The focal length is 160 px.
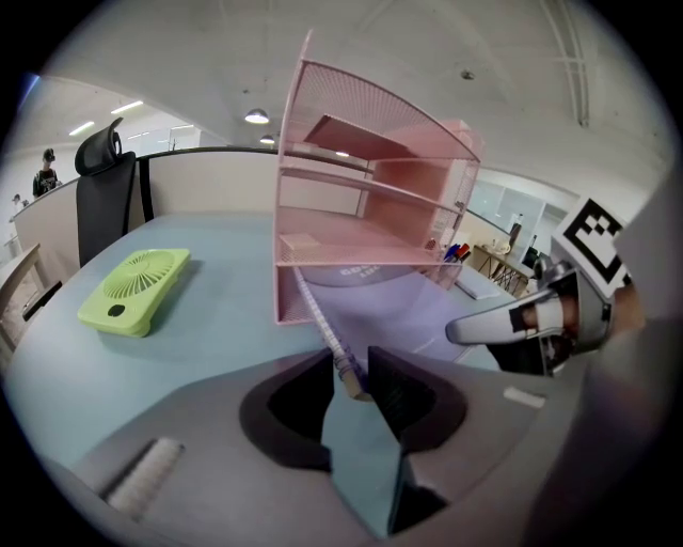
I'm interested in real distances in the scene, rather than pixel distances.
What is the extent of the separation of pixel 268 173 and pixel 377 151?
0.479 meters

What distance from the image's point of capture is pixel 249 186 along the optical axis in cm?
54.2

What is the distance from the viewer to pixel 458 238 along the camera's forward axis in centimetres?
93.0

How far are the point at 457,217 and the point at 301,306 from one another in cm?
24.6

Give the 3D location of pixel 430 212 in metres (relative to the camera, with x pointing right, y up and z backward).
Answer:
(0.156, 0.105, -0.256)

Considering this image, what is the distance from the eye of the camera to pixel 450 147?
150 mm

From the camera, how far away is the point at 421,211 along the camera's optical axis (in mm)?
274

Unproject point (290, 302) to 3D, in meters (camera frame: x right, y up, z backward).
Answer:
(-0.069, -0.042, -0.202)

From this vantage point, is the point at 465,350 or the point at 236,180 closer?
the point at 465,350

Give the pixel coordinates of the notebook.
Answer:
(398, 311)

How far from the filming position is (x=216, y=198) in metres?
0.510

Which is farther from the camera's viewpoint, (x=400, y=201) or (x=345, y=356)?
(x=400, y=201)

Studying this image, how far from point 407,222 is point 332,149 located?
0.243 meters

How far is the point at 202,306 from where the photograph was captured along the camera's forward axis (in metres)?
0.161

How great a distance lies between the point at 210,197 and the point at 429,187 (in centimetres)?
74.4

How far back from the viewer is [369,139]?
0.692 ft

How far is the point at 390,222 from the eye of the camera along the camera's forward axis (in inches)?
13.89

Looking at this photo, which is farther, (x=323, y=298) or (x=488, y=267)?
(x=488, y=267)
